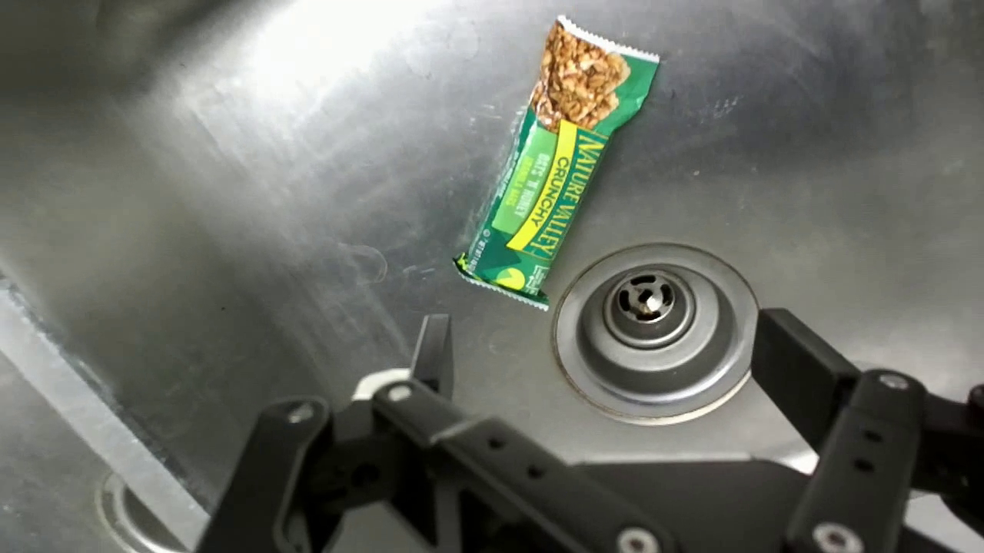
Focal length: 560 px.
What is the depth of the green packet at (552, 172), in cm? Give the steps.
Actual span: about 13.2 cm
Edges: (503, 293), (607, 40)
Apparent span = sqrt((607 - 503)^2 + (293 - 40)^2) = 274 px
Distance = focal length * actual span / apparent span = 560 * 13.2 / 274 = 27.0 cm
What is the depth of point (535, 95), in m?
0.261
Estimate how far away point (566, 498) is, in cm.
7.7
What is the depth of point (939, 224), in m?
0.278
